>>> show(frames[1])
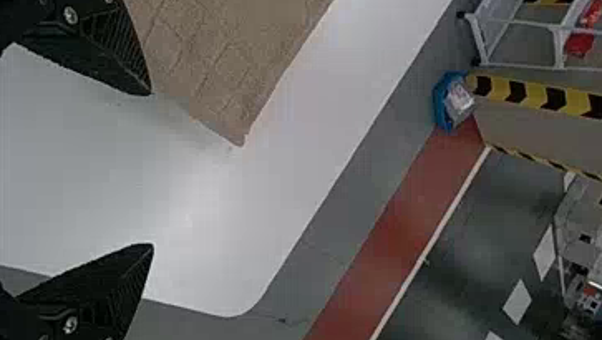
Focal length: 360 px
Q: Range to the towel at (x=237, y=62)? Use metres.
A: 0.310 meters.
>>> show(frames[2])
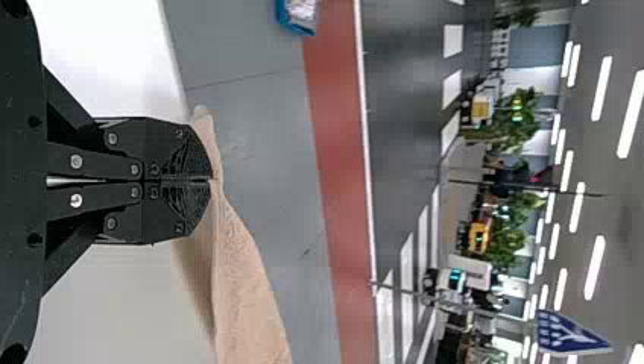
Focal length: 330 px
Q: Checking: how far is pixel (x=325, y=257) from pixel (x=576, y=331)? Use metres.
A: 2.148 meters.
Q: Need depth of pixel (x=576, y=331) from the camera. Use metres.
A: 2.668 meters.
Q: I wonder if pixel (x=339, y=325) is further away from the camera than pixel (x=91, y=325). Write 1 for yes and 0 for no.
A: 1
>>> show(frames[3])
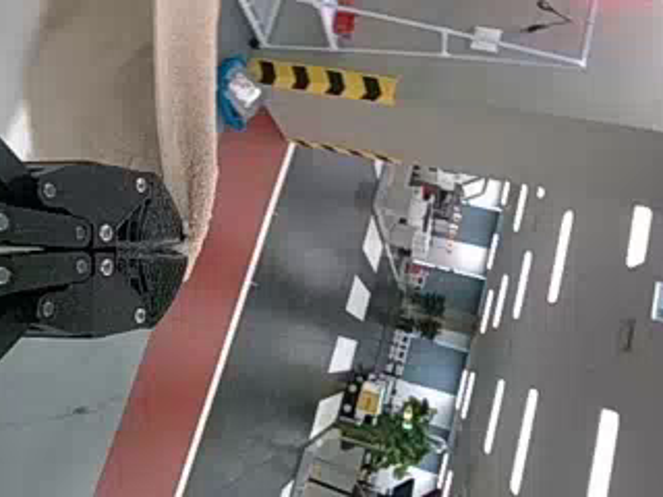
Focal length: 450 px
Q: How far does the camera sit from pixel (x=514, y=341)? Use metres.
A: 7.745 meters.
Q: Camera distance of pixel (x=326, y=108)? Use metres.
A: 2.488 meters.
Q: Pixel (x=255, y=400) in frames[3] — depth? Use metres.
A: 3.769 meters.
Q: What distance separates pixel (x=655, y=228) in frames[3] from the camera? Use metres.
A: 3.404 meters.
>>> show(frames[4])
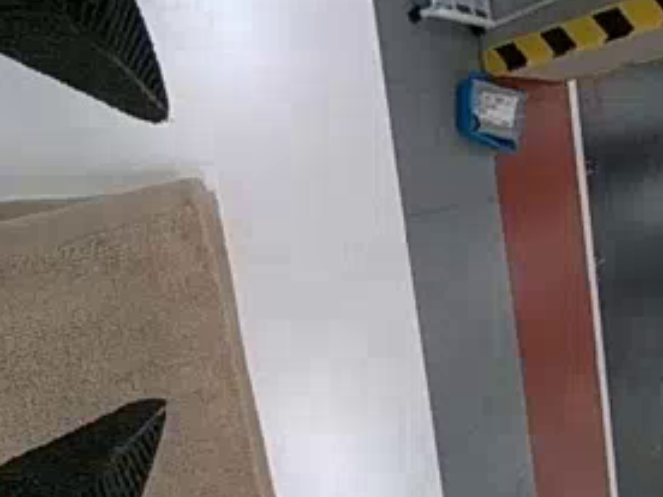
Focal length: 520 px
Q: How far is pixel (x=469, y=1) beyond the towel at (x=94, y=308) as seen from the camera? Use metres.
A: 1.573 meters.
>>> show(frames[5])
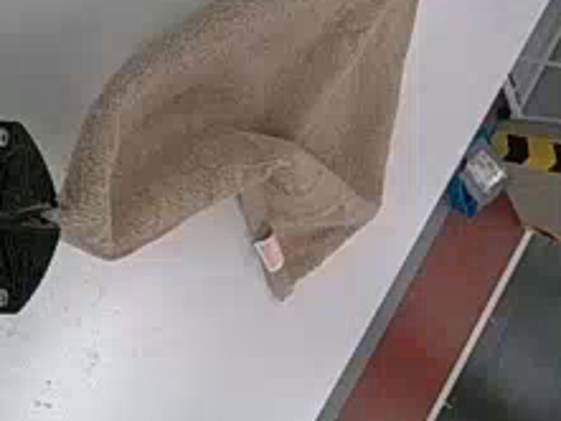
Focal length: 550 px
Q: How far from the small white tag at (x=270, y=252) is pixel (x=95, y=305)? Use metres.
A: 0.133 meters.
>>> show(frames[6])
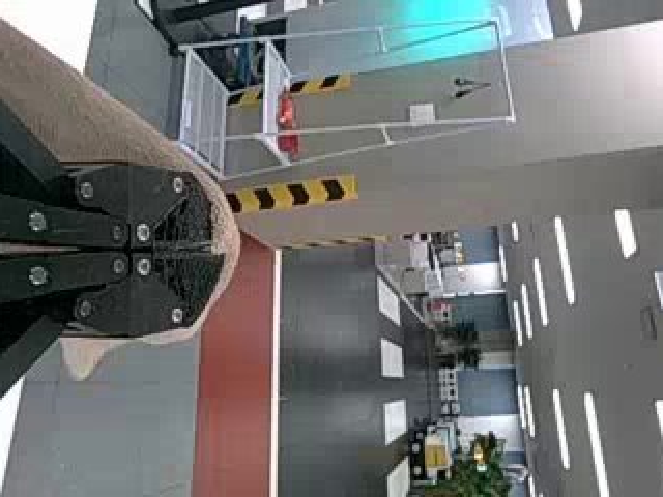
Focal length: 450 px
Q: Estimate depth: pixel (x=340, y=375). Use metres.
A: 4.496 meters.
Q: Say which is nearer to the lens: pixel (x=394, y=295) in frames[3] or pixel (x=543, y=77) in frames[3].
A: Pixel (x=543, y=77) in frames[3].
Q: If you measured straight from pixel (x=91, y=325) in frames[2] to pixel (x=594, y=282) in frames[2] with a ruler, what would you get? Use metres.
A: 7.414 meters.
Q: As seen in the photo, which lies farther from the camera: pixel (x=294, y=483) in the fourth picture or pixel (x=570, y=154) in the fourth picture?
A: Pixel (x=570, y=154) in the fourth picture.
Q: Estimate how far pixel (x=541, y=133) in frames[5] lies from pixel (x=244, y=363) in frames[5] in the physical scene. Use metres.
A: 2.178 meters.
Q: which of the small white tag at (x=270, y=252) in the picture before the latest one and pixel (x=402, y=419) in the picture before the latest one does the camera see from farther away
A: Pixel (x=402, y=419) in the picture before the latest one.
